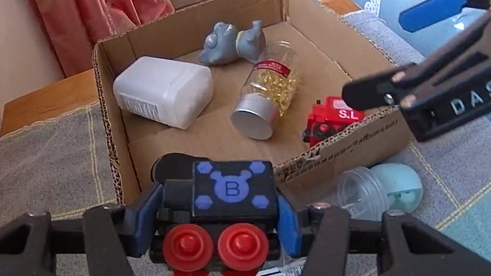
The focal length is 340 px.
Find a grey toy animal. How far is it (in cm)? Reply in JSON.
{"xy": [227, 44], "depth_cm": 37.4}
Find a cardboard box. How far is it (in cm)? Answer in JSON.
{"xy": [334, 54], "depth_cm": 36.3}
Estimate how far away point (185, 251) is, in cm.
11.6
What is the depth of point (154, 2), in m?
1.173
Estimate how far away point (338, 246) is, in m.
0.076
